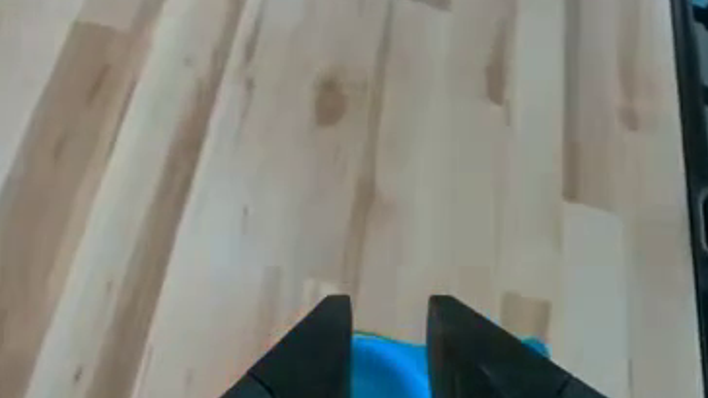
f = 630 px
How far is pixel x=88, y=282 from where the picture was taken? The camera sees pixel x=88, y=282 at a depth of 299 mm.
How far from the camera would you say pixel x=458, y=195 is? Along the camera's viewing axis, pixel x=458, y=195 is 379 mm out.
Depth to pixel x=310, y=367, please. Measured from the camera, pixel x=310, y=367 is 76 mm away.
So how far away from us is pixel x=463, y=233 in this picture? By my estimate, pixel x=463, y=233 is 369 mm from the camera.
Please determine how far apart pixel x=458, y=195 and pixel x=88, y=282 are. A string stretched from pixel x=458, y=195 to pixel x=88, y=282 would measure 210 mm.
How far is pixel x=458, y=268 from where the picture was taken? From the lens, pixel x=458, y=268 is about 359 mm away.
